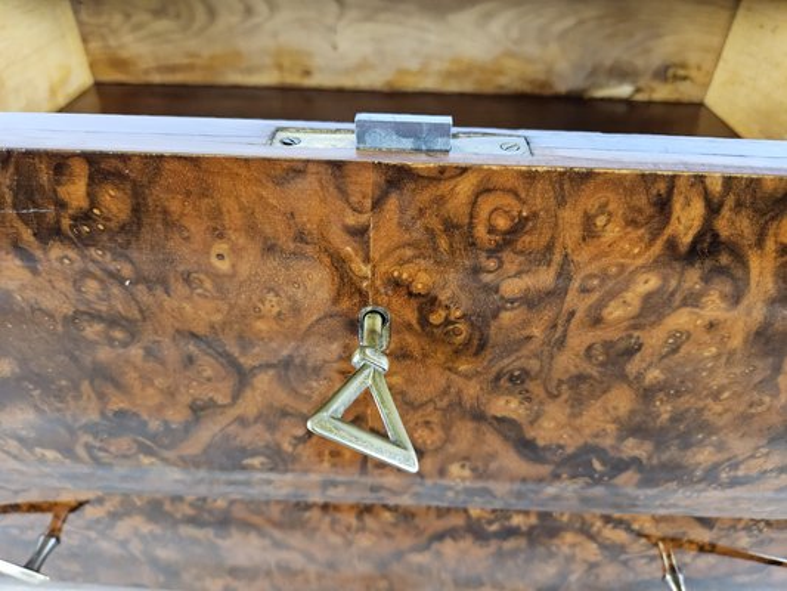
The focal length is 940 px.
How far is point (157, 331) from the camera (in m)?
0.29
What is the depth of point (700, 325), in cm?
27.9
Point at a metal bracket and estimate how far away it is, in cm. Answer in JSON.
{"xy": [405, 136], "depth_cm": 25.7}
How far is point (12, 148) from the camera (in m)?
0.25
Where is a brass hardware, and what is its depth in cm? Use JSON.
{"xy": [381, 396], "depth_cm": 27.1}
